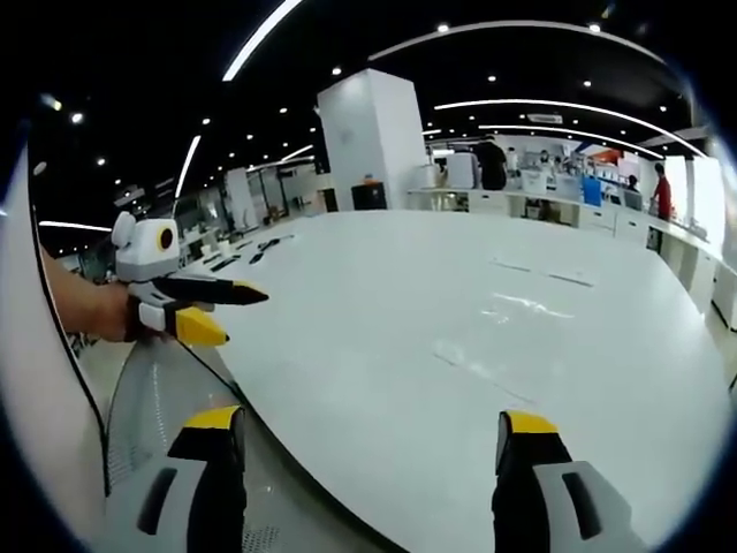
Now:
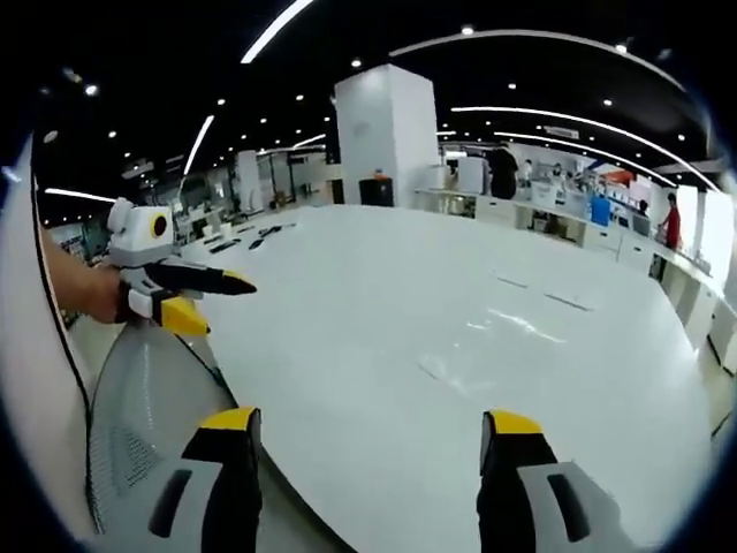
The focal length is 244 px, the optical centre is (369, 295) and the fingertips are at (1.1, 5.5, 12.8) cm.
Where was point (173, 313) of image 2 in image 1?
[188, 324]
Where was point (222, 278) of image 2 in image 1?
[233, 288]
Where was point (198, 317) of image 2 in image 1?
[214, 326]
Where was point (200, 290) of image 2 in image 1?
[212, 302]
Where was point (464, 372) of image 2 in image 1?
[480, 356]
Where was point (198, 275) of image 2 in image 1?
[208, 287]
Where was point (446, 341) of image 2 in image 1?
[456, 330]
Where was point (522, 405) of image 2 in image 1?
[539, 383]
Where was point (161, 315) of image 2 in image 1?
[176, 326]
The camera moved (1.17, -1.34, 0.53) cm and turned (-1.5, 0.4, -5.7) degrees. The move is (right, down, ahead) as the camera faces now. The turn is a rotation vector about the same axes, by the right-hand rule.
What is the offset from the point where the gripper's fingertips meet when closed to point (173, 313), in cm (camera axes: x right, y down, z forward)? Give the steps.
Same point in image 1: (188, 324)
Lens distortion: too large to triangulate
Depth: about 15.4 cm
Right of the camera: about -16.3 cm
Down from the camera: about 1.5 cm
From the fingertips = (right, down, depth) - fingertips = (-16.3, 1.5, 15.4) - (1.1, 5.5, 12.8) = (-17.4, -4.0, 2.6) cm
If I closed now, would that point be between the fingertips? no
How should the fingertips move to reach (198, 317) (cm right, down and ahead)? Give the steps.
Same point in image 1: (214, 326)
Lens distortion: too large to triangulate
Depth: about 16.2 cm
Right of the camera: about -13.8 cm
Down from the camera: about 1.8 cm
From the fingertips = (right, down, depth) - fingertips = (-13.8, 1.8, 16.2) - (1.1, 5.5, 12.8) = (-14.9, -3.7, 3.4) cm
If I closed now, would that point be between the fingertips? no
